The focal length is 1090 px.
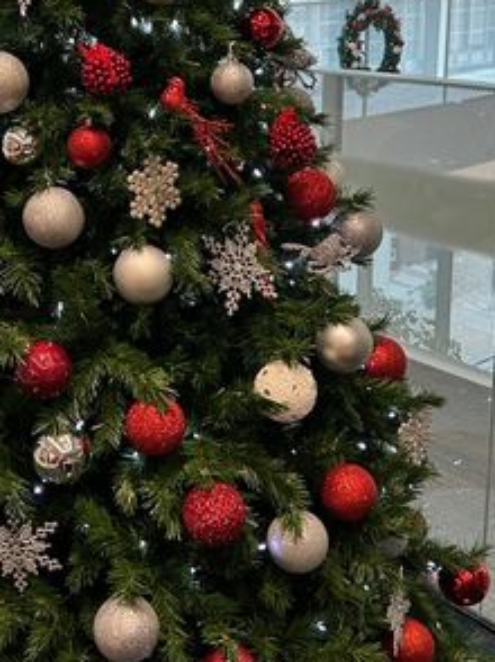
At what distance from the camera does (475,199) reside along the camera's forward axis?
2.97m

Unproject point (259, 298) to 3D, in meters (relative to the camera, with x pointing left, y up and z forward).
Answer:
(-0.02, 0.06, 2.07)

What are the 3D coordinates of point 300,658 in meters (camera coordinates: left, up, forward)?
(-0.09, -0.60, 2.10)

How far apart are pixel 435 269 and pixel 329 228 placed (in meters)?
1.01

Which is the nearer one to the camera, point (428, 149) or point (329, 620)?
point (329, 620)

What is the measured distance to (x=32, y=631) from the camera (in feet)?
6.42

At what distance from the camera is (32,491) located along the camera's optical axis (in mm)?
1997

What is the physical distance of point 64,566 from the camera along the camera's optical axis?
6.83 feet

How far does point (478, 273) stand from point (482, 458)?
57 cm

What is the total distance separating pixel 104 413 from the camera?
6.32 feet

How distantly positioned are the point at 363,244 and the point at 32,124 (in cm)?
73

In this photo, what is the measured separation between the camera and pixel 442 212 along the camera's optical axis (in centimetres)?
311

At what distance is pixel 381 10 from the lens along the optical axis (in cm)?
307

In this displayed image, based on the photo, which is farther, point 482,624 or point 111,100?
point 482,624

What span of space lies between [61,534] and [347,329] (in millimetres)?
661

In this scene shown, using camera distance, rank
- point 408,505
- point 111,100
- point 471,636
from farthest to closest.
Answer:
point 471,636
point 408,505
point 111,100

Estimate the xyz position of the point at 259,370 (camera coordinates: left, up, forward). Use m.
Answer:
(-0.02, -0.07, 2.02)

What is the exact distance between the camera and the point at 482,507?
3.32m

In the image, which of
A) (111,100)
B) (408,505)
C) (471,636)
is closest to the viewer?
(111,100)

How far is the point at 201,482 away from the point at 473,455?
1565 mm

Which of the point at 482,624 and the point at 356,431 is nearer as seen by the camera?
the point at 356,431

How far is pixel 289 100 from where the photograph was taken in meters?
2.09

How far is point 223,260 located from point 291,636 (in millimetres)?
724
